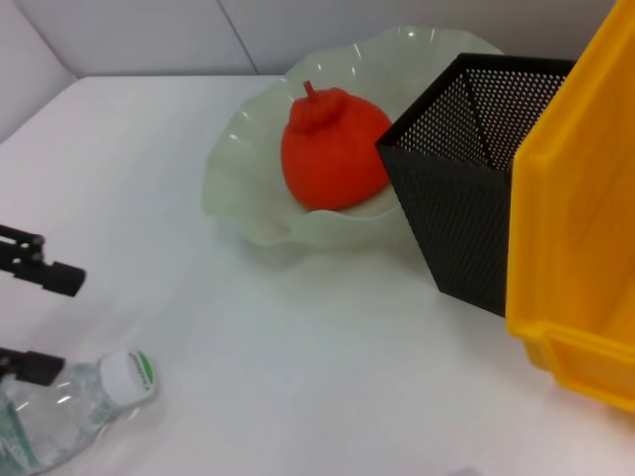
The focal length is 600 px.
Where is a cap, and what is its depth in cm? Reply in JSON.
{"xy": [126, 372], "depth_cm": 34.1}
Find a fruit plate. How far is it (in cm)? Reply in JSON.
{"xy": [389, 68], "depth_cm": 47.3}
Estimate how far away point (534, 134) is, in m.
0.217
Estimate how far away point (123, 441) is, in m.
0.360
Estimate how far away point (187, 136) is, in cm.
61.6
